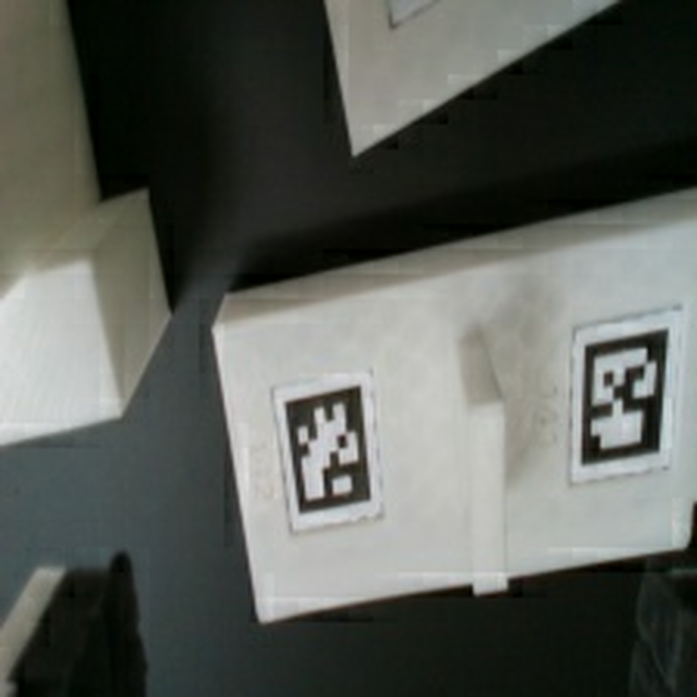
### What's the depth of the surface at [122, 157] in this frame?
about 12 centimetres

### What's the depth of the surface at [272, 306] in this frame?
about 13 centimetres

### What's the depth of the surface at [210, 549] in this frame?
about 15 centimetres

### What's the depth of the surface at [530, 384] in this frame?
about 13 centimetres

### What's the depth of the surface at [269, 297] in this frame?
about 13 centimetres

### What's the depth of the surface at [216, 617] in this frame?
about 16 centimetres

